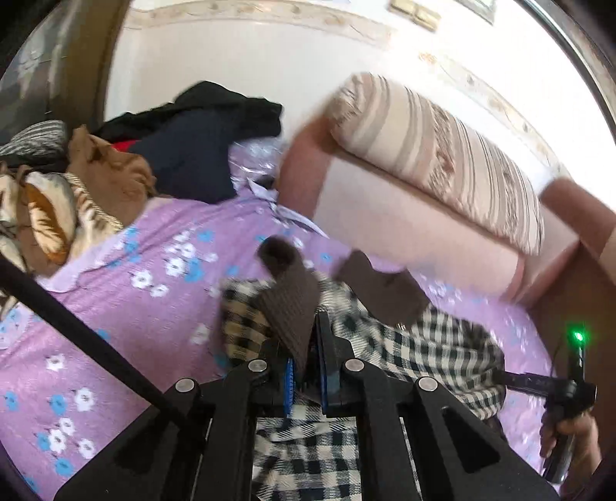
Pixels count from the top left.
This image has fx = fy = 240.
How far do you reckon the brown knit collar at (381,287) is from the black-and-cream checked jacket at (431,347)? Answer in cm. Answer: 13
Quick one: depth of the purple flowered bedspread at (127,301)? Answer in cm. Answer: 21
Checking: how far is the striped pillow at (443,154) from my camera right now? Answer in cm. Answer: 42
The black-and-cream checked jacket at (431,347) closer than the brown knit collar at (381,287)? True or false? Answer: True.
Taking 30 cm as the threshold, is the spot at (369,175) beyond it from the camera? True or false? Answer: True.
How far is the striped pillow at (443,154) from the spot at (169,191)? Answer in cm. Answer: 55
